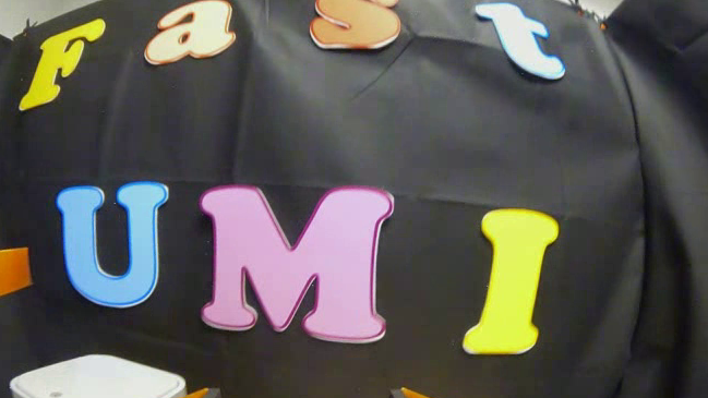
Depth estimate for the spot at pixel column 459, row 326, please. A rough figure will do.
0.54m
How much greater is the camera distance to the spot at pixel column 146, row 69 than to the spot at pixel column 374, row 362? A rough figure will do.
0.12m
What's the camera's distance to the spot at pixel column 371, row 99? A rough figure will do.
0.62m
